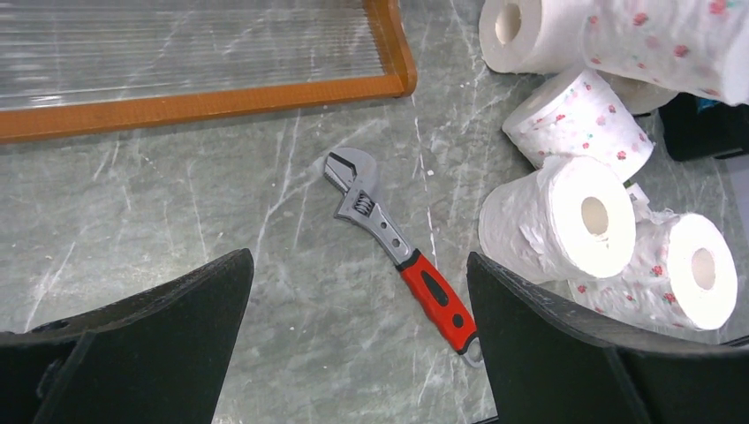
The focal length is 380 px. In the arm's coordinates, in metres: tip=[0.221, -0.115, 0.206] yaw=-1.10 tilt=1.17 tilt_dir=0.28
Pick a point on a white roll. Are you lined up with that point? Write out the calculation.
White roll: at (557, 215)
Spot straight below the gripper: (273, 285)
Offset right in the picture ≈ 0.217 m
Offset up in the picture ≈ 0.061 m
Picture right, in the arm's axes = (cos(yaw), sin(yaw)) = (cos(-1.10), sin(-1.10)) = (0.454, -0.891)
Picture up, in the arm's axes = (-sin(yaw), cos(yaw)) = (0.891, 0.454)
Move = offset right * picture right + offset up * picture up = 0.217 * (0.454, -0.891) + 0.061 * (0.891, 0.454) = (0.153, -0.166) m
New position = tip + move = (0.221, -0.115) + (0.153, -0.166) = (0.374, -0.281) m
Distance to move = sqrt(0.153^2 + (-0.166)^2) = 0.226 m
Lined up (within 0.02 m)? 0.226 >= 0.02, so no
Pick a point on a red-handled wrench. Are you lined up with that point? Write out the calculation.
Red-handled wrench: at (351, 174)
Spot straight below the gripper: (273, 285)
Offset right in the picture ≈ 0.062 m
Offset up in the picture ≈ 0.105 m
Picture right, in the arm's axes = (cos(yaw), sin(yaw)) = (cos(-1.10), sin(-1.10)) = (0.454, -0.891)
Picture up, in the arm's axes = (-sin(yaw), cos(yaw)) = (0.891, 0.454)
Move = offset right * picture right + offset up * picture up = 0.062 * (0.454, -0.891) + 0.105 * (0.891, 0.454) = (0.122, -0.008) m
New position = tip + move = (0.221, -0.115) + (0.122, -0.008) = (0.343, -0.123) m
Distance to move = sqrt(0.122^2 + (-0.008)^2) = 0.122 m
Lined up (within 0.02 m)? 0.122 >= 0.02, so no
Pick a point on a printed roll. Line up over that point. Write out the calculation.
Printed roll: at (573, 121)
Spot straight below the gripper: (273, 285)
Offset right in the picture ≈ 0.264 m
Offset up in the picture ≈ 0.164 m
Picture right, in the arm's axes = (cos(yaw), sin(yaw)) = (cos(-1.10), sin(-1.10)) = (0.454, -0.891)
Picture up, in the arm's axes = (-sin(yaw), cos(yaw)) = (0.891, 0.454)
Move = offset right * picture right + offset up * picture up = 0.264 * (0.454, -0.891) + 0.164 * (0.891, 0.454) = (0.266, -0.161) m
New position = tip + move = (0.221, -0.115) + (0.266, -0.161) = (0.487, -0.276) m
Distance to move = sqrt(0.266^2 + (-0.161)^2) = 0.311 m
Already lined up (within 0.02 m)? 0.311 >= 0.02, so no
